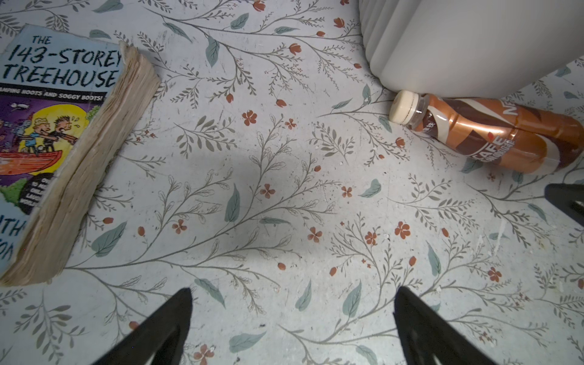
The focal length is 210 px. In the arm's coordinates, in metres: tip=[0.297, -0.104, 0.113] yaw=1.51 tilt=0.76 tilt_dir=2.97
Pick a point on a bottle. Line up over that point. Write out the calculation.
Bottle: pixel (486, 139)
Going straight down, the gripper lands at: (279, 274)
Offset right in the picture ~ 0.204 m
Offset up in the picture ~ 0.118 m
Picture right, in the arm's axes = (cos(yaw), sin(yaw)) = (cos(1.51), sin(1.51)) = (0.061, 0.998)
Picture up, in the arm's axes = (-sin(yaw), cos(yaw)) = (-0.998, 0.061)
Move = offset right * picture right + offset up * picture up = 0.204 * (0.061, 0.998) + 0.118 * (-0.998, 0.061) = (-0.105, 0.211) m
Goal = tip + move = (0.297, -0.104) + (-0.105, 0.211) = (0.192, 0.107) m
Length of the move = sqrt((-0.105)**2 + 0.211**2) = 0.236 m
Lined up before the move (within 0.02 m)? 0.236 >= 0.02, so no
